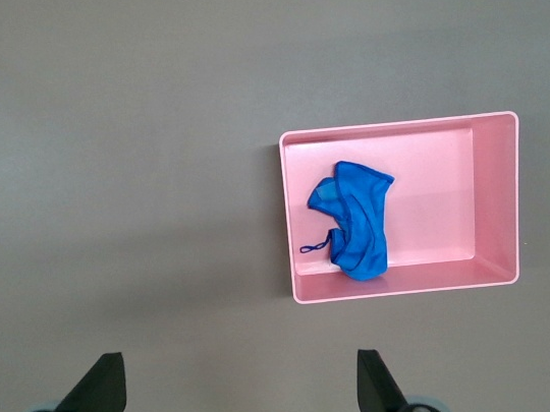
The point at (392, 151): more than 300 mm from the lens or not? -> Yes.
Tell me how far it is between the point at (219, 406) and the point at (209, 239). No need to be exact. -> 305 mm.
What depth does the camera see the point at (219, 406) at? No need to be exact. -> 688 mm.
